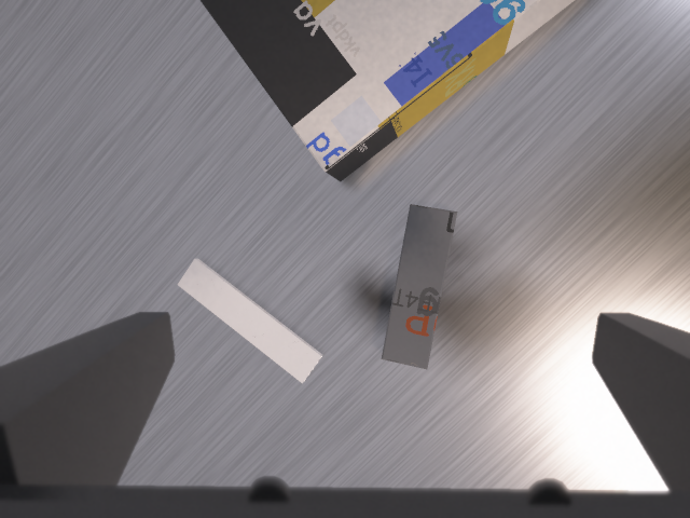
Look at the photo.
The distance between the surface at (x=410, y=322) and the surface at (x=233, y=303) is 0.094 meters.
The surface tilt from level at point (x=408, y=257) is 1°.
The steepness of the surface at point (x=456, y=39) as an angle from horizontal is 0°.
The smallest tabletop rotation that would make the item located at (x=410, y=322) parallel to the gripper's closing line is 79°.
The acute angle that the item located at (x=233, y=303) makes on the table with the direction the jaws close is 36°.
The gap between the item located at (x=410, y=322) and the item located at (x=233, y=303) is 0.032 meters.
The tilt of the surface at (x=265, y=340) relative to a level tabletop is 0°.
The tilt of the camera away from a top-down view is 11°.
